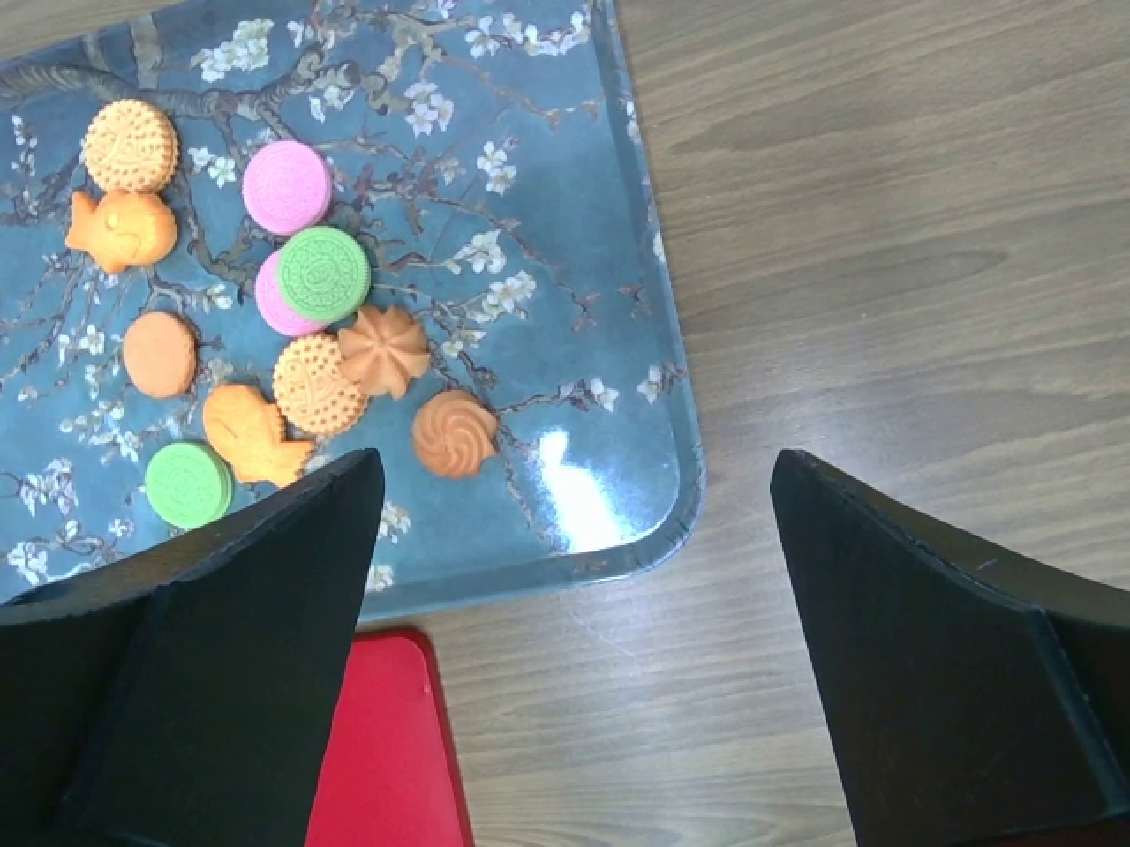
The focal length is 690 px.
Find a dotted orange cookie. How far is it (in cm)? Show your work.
Position in the image: (131, 145)
Edges: (83, 145), (177, 145)
Size in pixels = 177 − 83 = 94 px
Actual size ≈ 4.8 cm
Distance = focal length × actual size / size in pixels = 690 × 4.8 / 94 = 35.2 cm
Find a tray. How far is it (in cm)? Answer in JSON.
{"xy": [472, 124], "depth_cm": 31.9}
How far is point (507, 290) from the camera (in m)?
0.325
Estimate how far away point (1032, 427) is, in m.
0.301
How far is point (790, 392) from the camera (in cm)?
31.4
